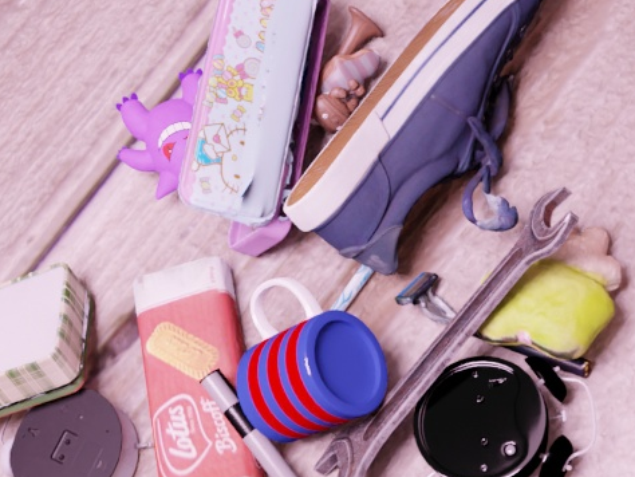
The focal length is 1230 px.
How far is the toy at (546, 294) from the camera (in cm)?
83.6
